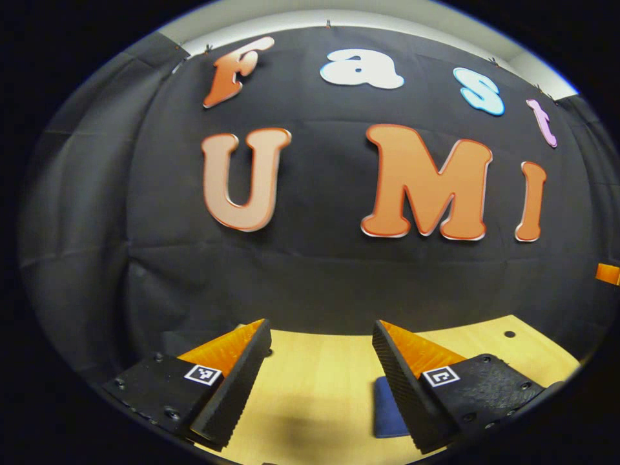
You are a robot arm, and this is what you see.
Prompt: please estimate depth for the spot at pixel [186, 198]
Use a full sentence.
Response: Relative to the camera, the spot at pixel [186, 198] sits at a depth of 55.1 cm.

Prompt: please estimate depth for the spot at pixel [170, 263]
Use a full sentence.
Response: In this image, the depth of the spot at pixel [170, 263] is roughly 56.3 cm.

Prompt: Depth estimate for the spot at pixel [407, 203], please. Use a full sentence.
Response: Looking through the camera, the spot at pixel [407, 203] is about 49.4 cm away.

